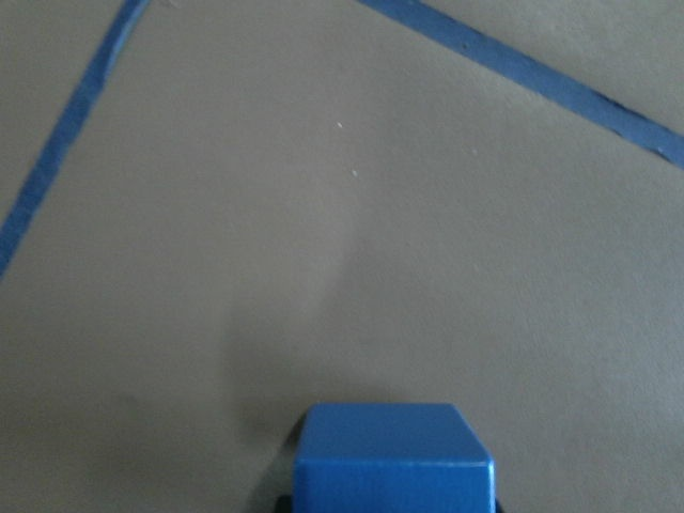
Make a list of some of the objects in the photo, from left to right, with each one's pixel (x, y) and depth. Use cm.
blue tape strip: [71, 122], 18.5 cm
blue tape strip: [565, 91], 17.5 cm

